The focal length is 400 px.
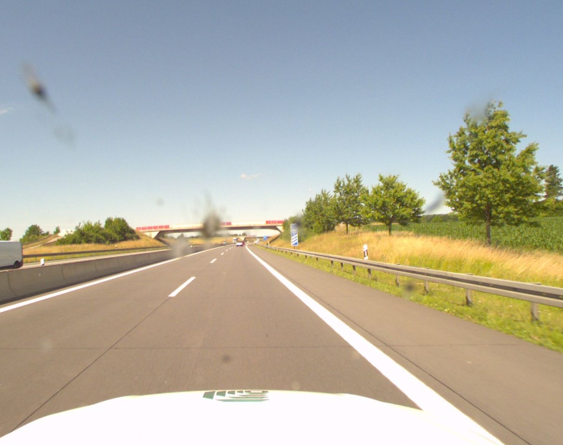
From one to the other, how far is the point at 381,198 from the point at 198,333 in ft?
106

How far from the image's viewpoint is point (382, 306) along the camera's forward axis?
933cm

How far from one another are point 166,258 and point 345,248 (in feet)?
51.5

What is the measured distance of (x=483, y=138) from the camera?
69.9 feet

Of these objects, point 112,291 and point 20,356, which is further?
point 112,291

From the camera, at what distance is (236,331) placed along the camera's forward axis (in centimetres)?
655

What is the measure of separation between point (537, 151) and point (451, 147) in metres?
3.96

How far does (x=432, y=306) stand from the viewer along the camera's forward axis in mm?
9449

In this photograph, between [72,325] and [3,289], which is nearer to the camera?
[72,325]

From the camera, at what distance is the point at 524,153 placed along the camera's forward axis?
2176cm

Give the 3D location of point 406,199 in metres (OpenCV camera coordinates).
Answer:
(10.21, -1.83, 35.49)

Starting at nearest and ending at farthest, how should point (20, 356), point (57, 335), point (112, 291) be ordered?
point (20, 356) → point (57, 335) → point (112, 291)

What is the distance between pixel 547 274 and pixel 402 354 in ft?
34.7

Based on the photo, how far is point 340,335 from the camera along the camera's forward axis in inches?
257

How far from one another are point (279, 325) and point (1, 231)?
7909cm

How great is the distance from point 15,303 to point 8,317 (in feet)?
7.40

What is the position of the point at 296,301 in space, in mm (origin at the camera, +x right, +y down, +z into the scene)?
(323, 1931, 9922)

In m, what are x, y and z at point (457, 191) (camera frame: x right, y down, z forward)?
(9.31, -1.61, 23.20)

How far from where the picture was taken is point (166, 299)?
10.3 m

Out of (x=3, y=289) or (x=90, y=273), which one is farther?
(x=90, y=273)

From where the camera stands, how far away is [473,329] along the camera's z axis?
23.1 feet

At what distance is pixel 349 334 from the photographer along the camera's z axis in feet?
22.0

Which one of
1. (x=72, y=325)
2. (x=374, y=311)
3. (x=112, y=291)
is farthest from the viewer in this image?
(x=112, y=291)
